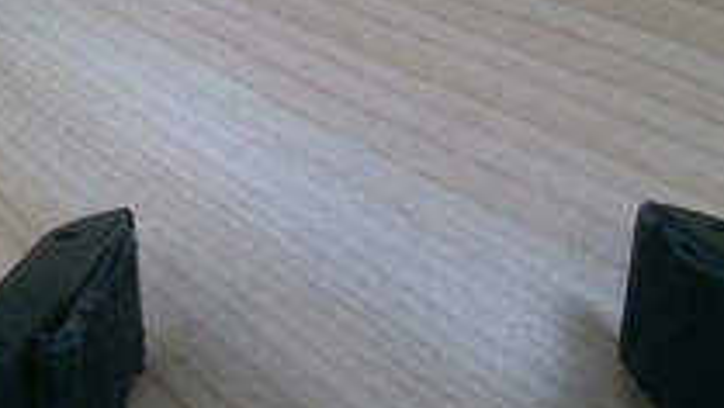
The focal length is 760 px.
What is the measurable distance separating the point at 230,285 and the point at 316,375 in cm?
1.9

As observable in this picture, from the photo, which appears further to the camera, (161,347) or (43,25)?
(43,25)

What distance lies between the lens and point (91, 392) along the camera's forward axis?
7.1 cm

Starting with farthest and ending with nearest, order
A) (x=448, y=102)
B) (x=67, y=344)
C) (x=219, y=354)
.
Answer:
(x=448, y=102)
(x=219, y=354)
(x=67, y=344)

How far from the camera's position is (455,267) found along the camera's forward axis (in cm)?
11.5

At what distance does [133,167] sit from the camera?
0.400 feet

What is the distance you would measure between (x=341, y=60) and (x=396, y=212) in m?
0.03

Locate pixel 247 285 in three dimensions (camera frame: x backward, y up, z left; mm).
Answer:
(-113, -12, 17)

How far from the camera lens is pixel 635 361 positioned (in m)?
0.10

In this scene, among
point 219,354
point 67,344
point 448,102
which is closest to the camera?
point 67,344

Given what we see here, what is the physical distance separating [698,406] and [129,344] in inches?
2.46

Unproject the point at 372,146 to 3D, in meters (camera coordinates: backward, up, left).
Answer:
(-0.125, 0.009, -0.001)

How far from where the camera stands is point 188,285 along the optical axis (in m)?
0.11

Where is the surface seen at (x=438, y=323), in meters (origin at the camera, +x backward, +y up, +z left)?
(-0.110, -0.017, -0.011)

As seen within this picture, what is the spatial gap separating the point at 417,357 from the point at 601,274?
0.03 metres

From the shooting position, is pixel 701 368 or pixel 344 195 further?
pixel 344 195

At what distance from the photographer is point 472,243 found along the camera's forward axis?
0.12 m

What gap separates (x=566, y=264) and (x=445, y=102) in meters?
0.04

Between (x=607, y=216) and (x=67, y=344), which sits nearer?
(x=67, y=344)

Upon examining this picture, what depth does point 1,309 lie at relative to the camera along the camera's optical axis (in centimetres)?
6.7

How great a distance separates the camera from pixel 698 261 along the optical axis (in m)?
0.08

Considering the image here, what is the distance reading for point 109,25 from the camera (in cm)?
13.6
